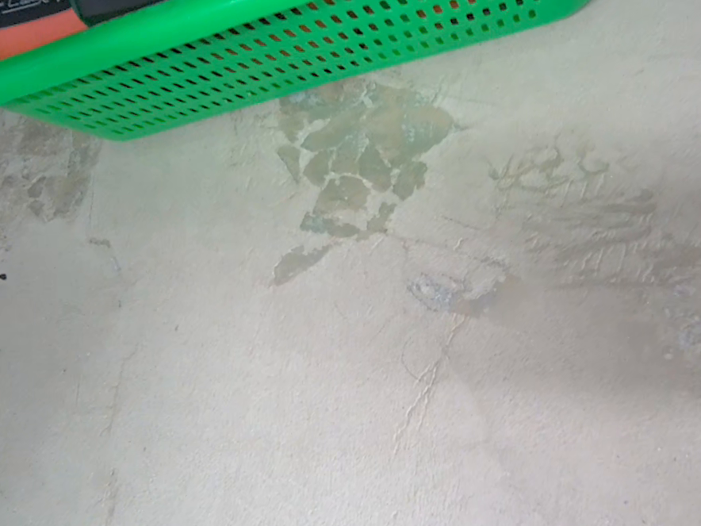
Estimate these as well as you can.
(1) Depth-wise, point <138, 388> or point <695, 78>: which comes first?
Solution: Point <695, 78> is nearer.
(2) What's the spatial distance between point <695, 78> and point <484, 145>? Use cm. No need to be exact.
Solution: Estimated: 10 centimetres.
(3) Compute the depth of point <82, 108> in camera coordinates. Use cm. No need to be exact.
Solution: About 31 centimetres from the camera.
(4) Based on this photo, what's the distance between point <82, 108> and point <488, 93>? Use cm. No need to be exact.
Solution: My estimate is 20 centimetres.
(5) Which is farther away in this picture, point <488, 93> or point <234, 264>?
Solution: Point <234, 264>, by depth.
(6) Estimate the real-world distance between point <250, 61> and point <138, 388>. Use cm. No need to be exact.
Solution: That's roughly 17 centimetres.
